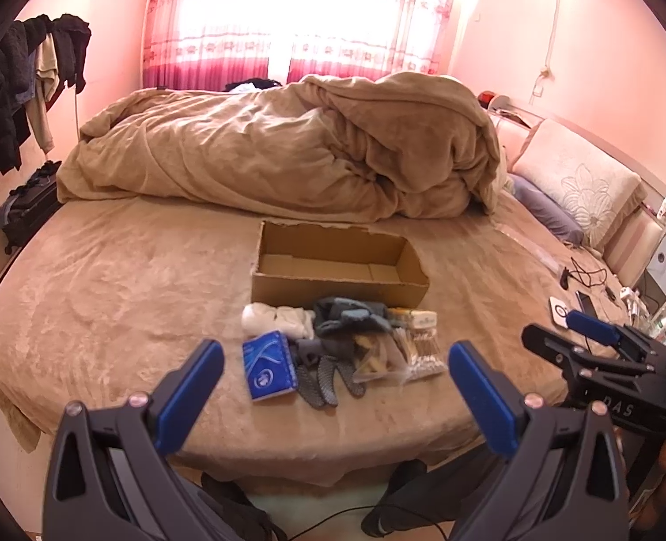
### What's the depth to the point at (216, 472)?
[A] 263 mm
[B] 151 mm
[A] 263 mm

### What's the depth to the bed located at (116, 300)?
[A] 974 mm
[B] 672 mm
[C] 463 mm
[D] 319 mm
[D] 319 mm

### What's the depth to the point at (268, 141)?
[A] 980 mm
[B] 500 mm
[B] 500 mm

### What's the depth to the point at (548, 347)?
[A] 125 mm
[B] 67 mm
[A] 125 mm

### What's the depth to the point at (547, 334)?
[A] 258 mm
[B] 31 mm
[C] 128 mm
[D] 63 mm
[C] 128 mm

